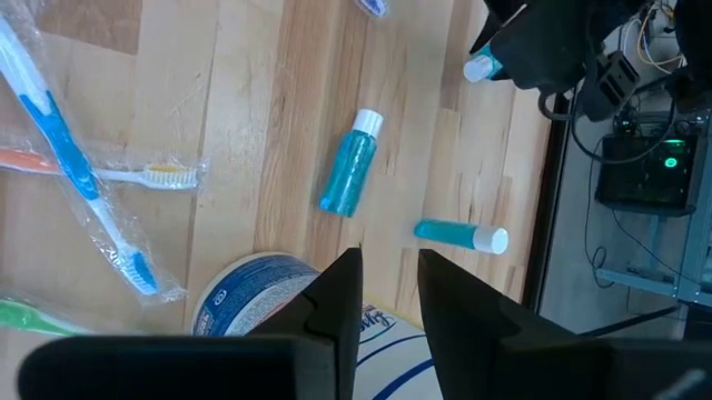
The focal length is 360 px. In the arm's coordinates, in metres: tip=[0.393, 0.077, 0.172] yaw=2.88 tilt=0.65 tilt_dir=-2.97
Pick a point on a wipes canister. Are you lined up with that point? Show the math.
Wipes canister: pixel (250, 291)
Where the gripper would land, going straight down: (224, 205)
Gap right in the image ≈ -0.002 m
Gap up in the image ≈ -0.047 m
Image right, in the arm's axes = (cos(yaw), sin(yaw)) = (cos(2.88), sin(2.88)) = (-0.966, 0.259)
Image up, in the arm's axes = (-sin(yaw), cos(yaw)) = (-0.259, -0.966)
Move = gap right × image right + gap up × image up = -0.002 × (-0.966, 0.259) + (-0.047) × (-0.259, -0.966) = (0.014, 0.045) m
Target = tip + move = (0.393, 0.077) + (0.014, 0.045) = (0.407, 0.122) m
Distance to move = √(0.014² + 0.045²) = 0.047 m
Lined up (within 0.02 m)? 0.047 ≥ 0.02, so no
